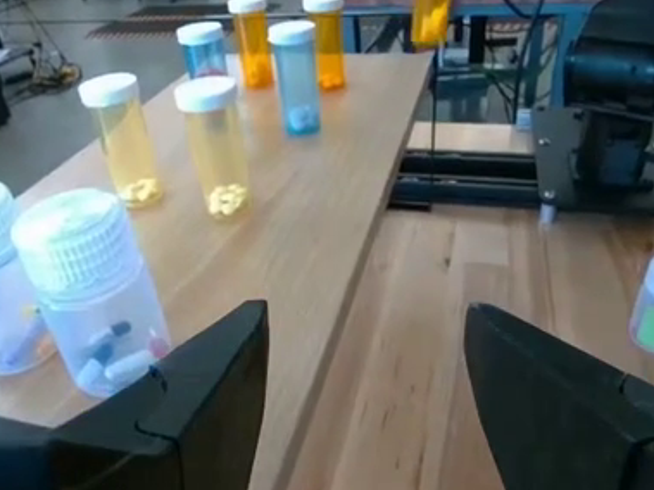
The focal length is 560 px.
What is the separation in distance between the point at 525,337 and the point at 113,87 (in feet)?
0.729

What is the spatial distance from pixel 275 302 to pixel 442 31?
0.747 feet

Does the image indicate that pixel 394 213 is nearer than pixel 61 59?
Yes

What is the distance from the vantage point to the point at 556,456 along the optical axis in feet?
0.245

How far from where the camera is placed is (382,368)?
14.49 inches

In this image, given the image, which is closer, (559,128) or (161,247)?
(161,247)

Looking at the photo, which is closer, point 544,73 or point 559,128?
point 559,128

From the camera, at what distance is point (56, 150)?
262.3cm

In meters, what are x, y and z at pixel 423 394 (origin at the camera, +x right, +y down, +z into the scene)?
(0.060, 0.092, 0.348)

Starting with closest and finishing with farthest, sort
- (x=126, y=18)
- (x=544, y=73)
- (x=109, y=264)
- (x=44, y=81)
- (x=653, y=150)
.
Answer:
(x=109, y=264) → (x=653, y=150) → (x=544, y=73) → (x=44, y=81) → (x=126, y=18)

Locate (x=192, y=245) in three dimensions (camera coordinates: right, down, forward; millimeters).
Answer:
(-59, 0, 245)

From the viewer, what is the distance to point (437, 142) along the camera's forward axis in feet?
1.985

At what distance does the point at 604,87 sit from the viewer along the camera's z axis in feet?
1.429

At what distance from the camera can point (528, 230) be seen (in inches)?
18.83

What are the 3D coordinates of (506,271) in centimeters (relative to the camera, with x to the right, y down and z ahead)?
(14.0, 2.1, 43.6)

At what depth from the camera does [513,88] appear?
2378mm

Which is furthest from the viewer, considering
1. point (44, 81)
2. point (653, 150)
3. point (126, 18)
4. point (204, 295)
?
point (126, 18)

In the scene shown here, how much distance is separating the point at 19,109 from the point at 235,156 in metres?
3.424

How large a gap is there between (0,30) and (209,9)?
1507mm

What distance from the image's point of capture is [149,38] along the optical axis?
3.833 metres

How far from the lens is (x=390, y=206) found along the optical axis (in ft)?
1.736

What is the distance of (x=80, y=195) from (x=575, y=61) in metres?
0.407

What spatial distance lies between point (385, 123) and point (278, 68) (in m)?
0.071
